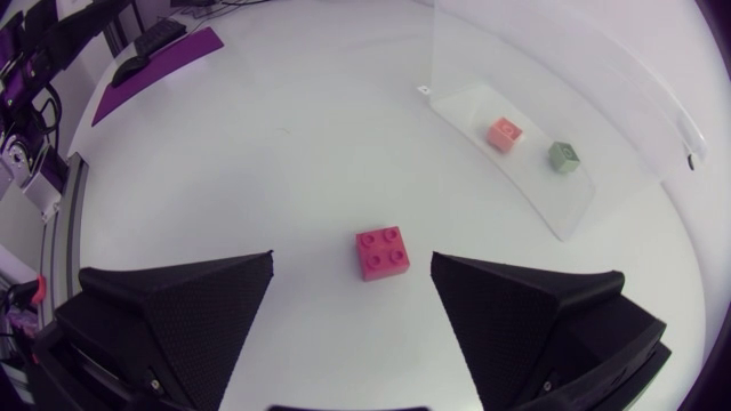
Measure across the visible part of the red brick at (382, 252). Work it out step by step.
Physical size ≈ 3.3 cm
Edges: (358, 258), (405, 247)
Size in pixels = √((405 − 358)² + (258 − 247)²) = 48 px
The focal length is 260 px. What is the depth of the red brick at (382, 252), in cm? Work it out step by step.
Depth = focal length × physical size ÷ size in pixels = 260 × 3.3 ÷ 48 = 17.9 cm
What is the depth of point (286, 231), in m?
0.205
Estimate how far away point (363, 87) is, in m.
0.317
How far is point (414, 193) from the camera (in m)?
0.225
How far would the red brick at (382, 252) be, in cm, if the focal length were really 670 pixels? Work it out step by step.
Depth = focal length × physical size ÷ size in pixels = 670 × 3.3 ÷ 48 = 46.1 cm
